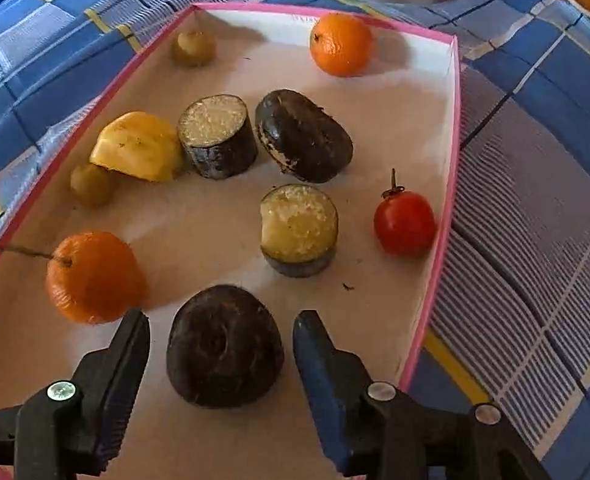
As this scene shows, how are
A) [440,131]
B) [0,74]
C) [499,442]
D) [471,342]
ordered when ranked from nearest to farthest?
1. [499,442]
2. [471,342]
3. [440,131]
4. [0,74]

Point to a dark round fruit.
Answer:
(225, 345)

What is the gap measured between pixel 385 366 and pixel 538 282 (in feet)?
0.294

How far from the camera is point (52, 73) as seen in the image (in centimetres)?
22.1

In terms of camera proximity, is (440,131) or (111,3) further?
(111,3)

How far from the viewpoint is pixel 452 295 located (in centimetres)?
15.3

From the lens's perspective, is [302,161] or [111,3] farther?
[111,3]

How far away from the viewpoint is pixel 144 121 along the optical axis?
170mm

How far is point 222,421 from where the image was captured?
0.132 m

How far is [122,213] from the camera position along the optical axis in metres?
0.177

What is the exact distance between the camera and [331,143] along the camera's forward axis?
0.517ft

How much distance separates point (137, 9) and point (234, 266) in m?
0.279

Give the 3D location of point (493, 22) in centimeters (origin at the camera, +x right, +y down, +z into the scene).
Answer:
(17.8, -17.4, 24.6)

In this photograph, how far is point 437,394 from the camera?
0.443 feet

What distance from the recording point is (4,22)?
356mm

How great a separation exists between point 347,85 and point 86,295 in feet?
0.584

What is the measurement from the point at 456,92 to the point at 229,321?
0.500ft

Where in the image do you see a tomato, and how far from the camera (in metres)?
(405,222), 0.144 metres

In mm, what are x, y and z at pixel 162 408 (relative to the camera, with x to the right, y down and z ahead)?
(-51, 69, 134)

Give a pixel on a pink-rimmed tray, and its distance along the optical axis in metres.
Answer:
(451, 132), 0.160 metres
